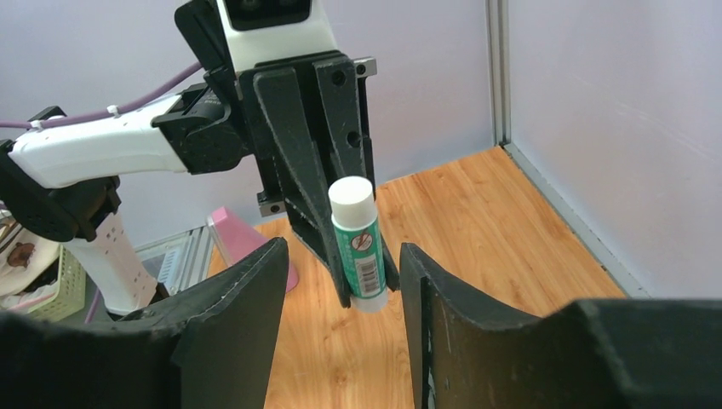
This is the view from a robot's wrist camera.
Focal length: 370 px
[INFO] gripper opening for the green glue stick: 18 millimetres
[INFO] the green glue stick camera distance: 145 millimetres
